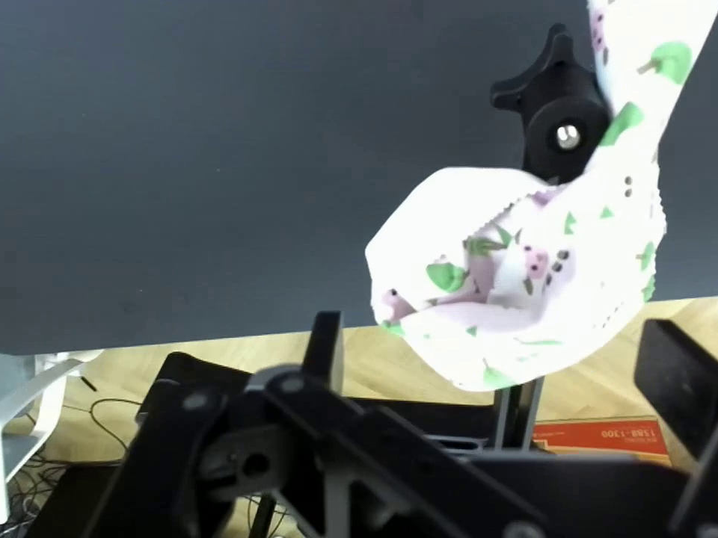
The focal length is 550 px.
The distance from the camera to the point at (627, 515) is 3.2 inches.
From the lens, the point at (567, 150) is about 6.6 inches away.
Weighing the point at (632, 89) against the point at (606, 433) for camera distance, the nearer is the point at (632, 89).
For the point at (589, 398) versus the point at (44, 115), closer to the camera is the point at (44, 115).
The distance separating the point at (606, 433) and the point at (589, 398) is roughly 4.2 inches.
The depth of the point at (128, 53) is 16.5 inches.
